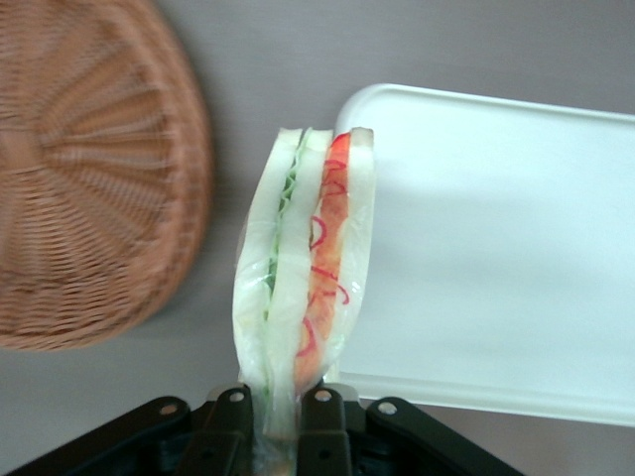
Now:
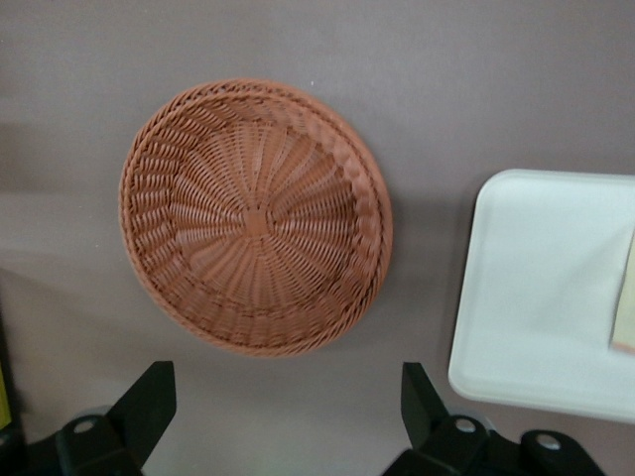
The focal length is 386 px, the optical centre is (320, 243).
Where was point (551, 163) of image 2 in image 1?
[437, 83]
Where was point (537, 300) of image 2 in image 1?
[416, 272]
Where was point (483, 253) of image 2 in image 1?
hidden
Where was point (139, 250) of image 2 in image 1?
out of view
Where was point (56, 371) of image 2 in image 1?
out of view
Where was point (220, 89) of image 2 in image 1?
out of view
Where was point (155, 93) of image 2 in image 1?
out of view
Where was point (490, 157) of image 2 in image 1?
[359, 68]
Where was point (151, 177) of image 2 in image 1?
out of view
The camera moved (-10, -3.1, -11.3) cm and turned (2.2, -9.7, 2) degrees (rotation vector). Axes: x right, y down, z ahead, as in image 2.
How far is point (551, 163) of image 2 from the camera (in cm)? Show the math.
Same point in image 1: (437, 83)
Lens distortion: small
Without the rotation = (437, 83) rotated by (-2.2, 9.7, -2) degrees = (504, 85)
Shift in y = 85 - 163 = -78 px
Pixels from centre = 85 - 243 = -158 px
Depth = (focal length * move down - pixels from centre * move ahead) / shift = (386 * (-3.1) - (-158) * (-11.3)) / (-78) = (-1196.6 - 1785.4) / (-78) = -2982 / (-78) = 38.2 cm
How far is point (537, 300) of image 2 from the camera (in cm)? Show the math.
Same point in image 1: (416, 272)
Lens distortion: small
Without the rotation = (416, 272) rotated by (-2.2, 9.7, -2) degrees = (491, 284)
Shift in x = 491 - 537 = -46 px
Pixels from centre = 491 - 320 = 171 px
Depth = (focal length * move right - pixels from centre * move ahead) / shift = (386 * (-10) - 171 * (-11.3)) / (-46) = (-3860 - (-1932.3)) / (-46) = -1927.7 / (-46) = 41.9 cm
